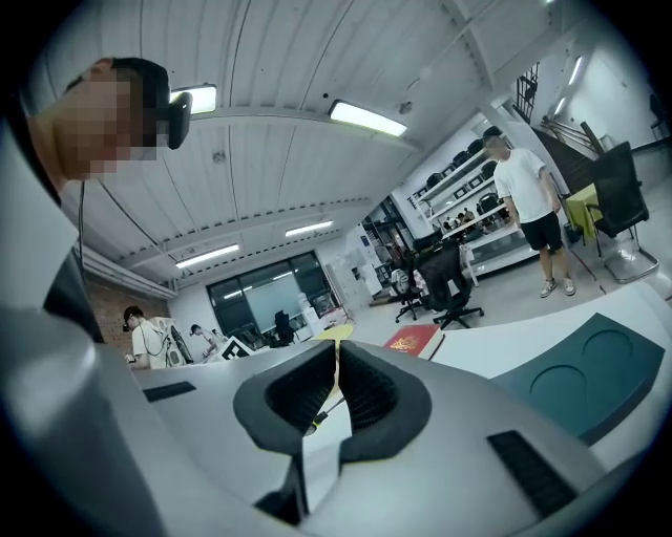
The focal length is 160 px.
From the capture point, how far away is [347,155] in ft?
7.71

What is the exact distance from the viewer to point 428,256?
58.04 inches

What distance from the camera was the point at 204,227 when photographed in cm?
225.1

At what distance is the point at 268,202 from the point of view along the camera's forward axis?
2.64m

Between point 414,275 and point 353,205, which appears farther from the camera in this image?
point 353,205

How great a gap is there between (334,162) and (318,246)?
2835 mm

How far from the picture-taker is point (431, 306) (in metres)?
1.56

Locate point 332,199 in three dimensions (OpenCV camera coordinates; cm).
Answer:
(-11.7, -149.6, 359.3)

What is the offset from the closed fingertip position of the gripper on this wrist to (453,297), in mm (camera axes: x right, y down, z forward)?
(1207, 304, 1308)

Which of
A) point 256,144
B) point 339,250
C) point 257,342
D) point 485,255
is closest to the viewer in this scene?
point 256,144

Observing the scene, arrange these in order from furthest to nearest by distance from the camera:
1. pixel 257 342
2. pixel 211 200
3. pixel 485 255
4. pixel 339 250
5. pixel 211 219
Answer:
pixel 339 250, pixel 257 342, pixel 485 255, pixel 211 219, pixel 211 200

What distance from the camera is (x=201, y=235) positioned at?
223.7 cm

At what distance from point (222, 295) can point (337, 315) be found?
10.602ft

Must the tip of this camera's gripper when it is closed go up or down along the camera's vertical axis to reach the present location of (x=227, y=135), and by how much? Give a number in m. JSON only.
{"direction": "up", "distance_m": 1.388}

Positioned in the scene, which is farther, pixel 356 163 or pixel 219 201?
pixel 356 163

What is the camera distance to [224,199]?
201.2 centimetres

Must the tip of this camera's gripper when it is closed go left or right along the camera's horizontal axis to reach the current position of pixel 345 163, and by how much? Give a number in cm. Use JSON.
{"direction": "right", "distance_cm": 16.0}

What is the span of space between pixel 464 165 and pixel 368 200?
2663mm

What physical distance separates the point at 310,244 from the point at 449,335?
4.73m

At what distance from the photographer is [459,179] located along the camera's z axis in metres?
2.34

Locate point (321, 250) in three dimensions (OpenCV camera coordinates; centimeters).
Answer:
(-48.1, -40.3, 489.6)

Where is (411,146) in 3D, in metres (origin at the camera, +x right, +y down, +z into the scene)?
(1.347, -2.137, 2.360)

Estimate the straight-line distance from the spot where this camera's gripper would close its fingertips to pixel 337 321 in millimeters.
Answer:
4478

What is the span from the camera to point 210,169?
1436mm

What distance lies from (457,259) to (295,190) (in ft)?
8.81

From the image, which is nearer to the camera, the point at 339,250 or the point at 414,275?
the point at 414,275

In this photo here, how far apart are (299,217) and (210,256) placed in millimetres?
1936
